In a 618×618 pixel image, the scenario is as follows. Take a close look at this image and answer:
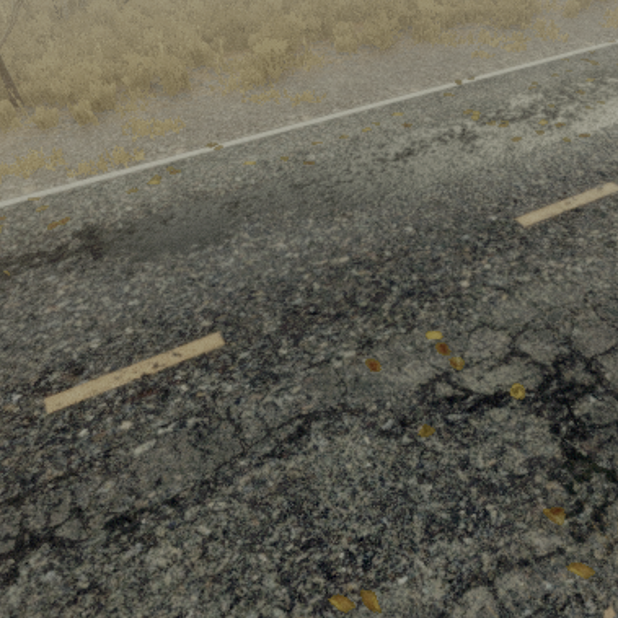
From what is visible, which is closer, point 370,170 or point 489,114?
point 370,170

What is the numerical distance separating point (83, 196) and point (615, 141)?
22.6ft

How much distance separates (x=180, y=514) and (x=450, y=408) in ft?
7.17

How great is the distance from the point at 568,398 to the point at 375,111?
563 centimetres

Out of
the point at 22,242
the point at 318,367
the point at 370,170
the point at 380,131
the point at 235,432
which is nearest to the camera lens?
the point at 235,432

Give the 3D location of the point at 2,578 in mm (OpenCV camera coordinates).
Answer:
(-1960, 1748, 3360)

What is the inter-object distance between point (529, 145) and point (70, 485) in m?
6.59

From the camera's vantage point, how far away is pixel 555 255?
5.31 metres

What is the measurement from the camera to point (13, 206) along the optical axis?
6.85 meters

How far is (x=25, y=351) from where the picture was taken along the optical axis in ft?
15.9

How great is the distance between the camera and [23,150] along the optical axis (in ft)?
27.1

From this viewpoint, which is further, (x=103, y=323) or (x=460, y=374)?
(x=103, y=323)

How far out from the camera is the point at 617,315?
4.65m

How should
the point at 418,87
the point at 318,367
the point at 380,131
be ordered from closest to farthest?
the point at 318,367 < the point at 380,131 < the point at 418,87

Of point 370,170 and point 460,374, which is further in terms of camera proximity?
point 370,170

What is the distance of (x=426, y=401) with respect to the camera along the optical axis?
13.5 ft

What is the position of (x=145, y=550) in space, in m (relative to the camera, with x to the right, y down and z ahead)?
(-1.08, 1.62, 3.41)

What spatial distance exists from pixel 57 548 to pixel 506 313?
4.05m

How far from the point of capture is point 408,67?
9.81 metres

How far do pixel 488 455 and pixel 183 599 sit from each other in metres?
2.33

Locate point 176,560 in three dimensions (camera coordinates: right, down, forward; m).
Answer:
(-0.86, 1.67, 3.35)

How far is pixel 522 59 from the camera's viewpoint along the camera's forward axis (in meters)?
9.79

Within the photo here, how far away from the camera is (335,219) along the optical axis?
19.8 feet
